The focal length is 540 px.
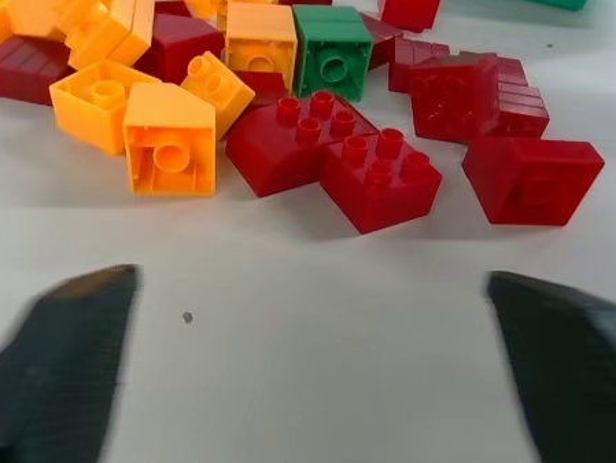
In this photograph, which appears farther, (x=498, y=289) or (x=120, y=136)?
(x=120, y=136)

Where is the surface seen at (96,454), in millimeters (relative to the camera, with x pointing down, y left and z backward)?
(33, 31, -77)

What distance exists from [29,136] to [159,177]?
0.07 metres

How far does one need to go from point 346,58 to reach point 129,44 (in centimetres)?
9.7

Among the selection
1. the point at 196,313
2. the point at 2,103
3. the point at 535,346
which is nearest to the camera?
the point at 535,346

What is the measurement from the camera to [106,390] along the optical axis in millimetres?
81

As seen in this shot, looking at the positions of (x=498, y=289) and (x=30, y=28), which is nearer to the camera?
(x=498, y=289)

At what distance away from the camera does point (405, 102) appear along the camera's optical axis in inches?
10.97

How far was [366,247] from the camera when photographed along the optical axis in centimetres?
20.1

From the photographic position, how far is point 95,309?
76 millimetres

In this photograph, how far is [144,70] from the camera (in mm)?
236

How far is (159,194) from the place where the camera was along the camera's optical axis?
0.20 metres

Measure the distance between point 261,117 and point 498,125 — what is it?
0.09 meters

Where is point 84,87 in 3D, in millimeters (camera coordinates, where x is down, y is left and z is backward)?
(-57, 89, -212)

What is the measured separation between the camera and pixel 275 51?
0.24 m

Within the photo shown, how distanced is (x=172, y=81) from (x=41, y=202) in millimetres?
77

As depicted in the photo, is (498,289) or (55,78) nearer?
(498,289)

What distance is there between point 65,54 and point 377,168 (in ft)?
0.48

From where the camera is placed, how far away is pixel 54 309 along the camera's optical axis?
0.07 m

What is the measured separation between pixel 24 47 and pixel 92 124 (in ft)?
0.23

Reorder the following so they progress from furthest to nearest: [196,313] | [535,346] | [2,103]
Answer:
[2,103]
[196,313]
[535,346]

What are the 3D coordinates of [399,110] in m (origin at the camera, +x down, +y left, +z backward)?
(-0.059, -0.045, -0.273)

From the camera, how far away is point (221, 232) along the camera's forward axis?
0.639ft
